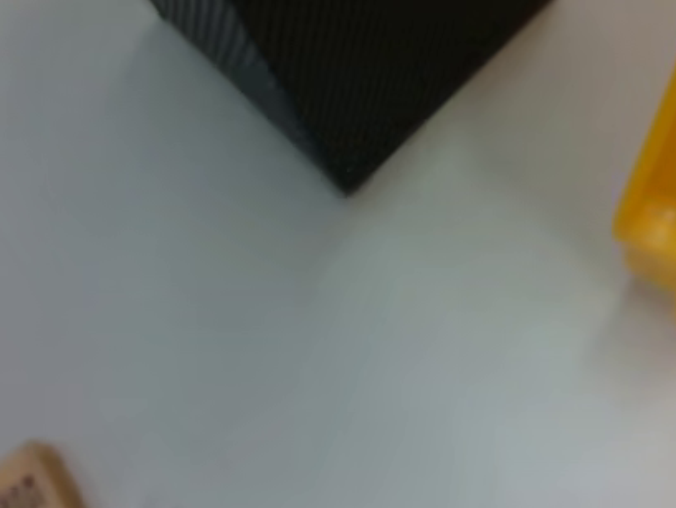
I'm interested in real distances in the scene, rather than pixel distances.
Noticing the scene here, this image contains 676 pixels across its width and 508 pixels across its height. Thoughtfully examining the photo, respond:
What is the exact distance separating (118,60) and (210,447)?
0.099m

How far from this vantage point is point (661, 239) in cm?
15.8

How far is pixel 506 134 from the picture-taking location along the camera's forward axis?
0.753 feet

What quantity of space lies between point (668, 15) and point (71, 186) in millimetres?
147

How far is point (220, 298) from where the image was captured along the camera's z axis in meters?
0.232

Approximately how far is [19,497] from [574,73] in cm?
15.4

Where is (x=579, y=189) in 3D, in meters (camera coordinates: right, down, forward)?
(0.054, -0.015, 0.223)

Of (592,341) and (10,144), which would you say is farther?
(10,144)

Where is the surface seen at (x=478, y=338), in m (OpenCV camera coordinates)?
(0.031, 0.019, 0.219)

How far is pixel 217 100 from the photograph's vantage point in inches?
9.69

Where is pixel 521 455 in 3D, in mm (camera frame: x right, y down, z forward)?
(39, 43, 210)

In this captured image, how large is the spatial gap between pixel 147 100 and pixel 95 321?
0.056m

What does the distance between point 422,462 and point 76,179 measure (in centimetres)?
10.7

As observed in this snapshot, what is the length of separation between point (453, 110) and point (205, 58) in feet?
0.207

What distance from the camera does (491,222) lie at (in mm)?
225

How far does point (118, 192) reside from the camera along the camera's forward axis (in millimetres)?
245

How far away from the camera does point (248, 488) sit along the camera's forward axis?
21.9 cm

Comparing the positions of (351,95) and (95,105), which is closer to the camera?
(351,95)

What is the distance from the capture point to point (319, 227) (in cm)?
23.2

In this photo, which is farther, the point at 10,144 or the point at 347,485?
the point at 10,144

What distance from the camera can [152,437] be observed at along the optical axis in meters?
0.227
